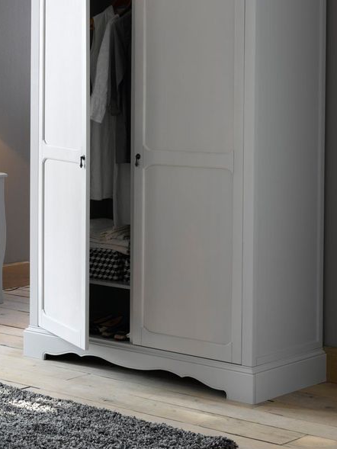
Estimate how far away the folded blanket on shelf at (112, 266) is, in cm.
427.0
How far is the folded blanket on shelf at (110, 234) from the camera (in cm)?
432.4
